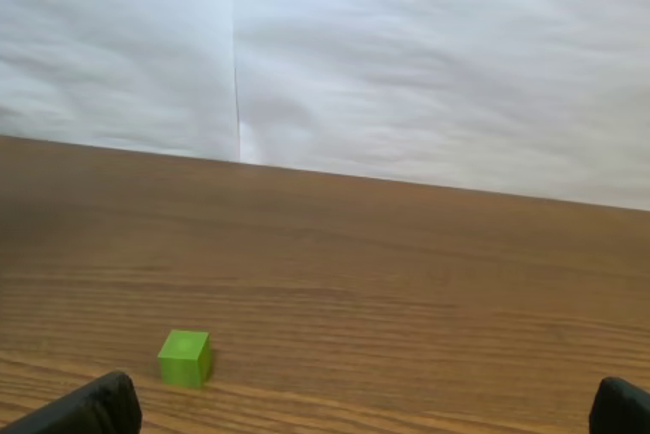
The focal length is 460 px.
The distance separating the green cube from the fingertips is 9.5 inches.
